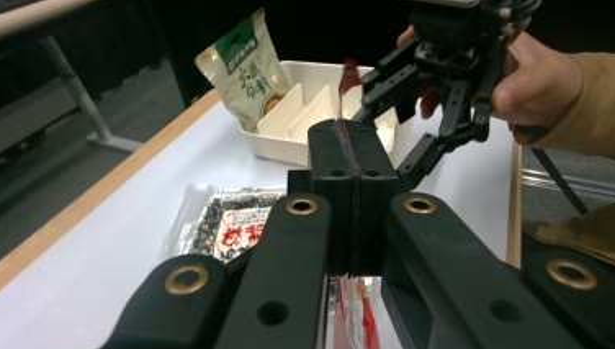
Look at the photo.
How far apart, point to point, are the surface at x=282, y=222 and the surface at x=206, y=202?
399 millimeters

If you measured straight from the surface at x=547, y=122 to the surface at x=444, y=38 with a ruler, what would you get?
123 millimeters

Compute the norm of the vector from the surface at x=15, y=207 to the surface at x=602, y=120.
2040 millimeters

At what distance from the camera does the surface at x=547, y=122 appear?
291 millimeters

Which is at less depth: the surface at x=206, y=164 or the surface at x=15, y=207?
the surface at x=206, y=164

